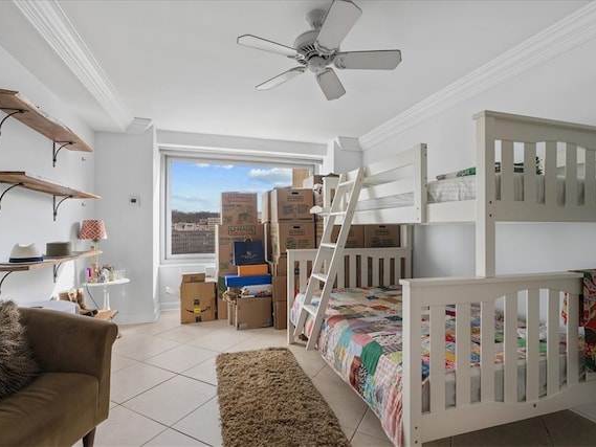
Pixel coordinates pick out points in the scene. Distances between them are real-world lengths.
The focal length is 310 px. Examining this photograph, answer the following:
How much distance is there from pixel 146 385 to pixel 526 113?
10.9 feet

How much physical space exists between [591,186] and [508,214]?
589 millimetres

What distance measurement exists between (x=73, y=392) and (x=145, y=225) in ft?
8.54

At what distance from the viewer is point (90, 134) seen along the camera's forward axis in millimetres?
3436

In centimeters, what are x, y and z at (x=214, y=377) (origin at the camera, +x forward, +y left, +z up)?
(231, 62, -114)

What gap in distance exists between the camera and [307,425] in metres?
1.71

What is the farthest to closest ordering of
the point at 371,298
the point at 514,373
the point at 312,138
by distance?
the point at 312,138, the point at 371,298, the point at 514,373

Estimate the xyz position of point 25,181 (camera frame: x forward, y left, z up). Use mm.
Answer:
(1950, 1716, 264)

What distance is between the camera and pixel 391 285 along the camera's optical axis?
11.2ft

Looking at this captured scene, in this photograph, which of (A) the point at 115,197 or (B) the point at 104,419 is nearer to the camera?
(B) the point at 104,419

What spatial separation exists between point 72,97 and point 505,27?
3.32 metres

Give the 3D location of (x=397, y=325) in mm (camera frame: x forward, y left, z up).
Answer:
(2053, -651, -665)

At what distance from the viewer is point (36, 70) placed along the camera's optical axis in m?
2.21

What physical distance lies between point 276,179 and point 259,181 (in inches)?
10.5

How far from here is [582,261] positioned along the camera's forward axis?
1.95 m

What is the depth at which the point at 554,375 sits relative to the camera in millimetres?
1507

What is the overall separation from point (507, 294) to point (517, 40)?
1.76 meters

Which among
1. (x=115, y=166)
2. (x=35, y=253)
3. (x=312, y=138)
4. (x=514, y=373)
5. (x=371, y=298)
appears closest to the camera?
(x=514, y=373)

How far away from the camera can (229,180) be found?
4.65 meters

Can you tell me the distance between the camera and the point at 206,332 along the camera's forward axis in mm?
3335

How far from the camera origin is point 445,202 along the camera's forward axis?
1.67m

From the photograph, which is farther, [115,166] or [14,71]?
[115,166]

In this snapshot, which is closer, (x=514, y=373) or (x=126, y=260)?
(x=514, y=373)
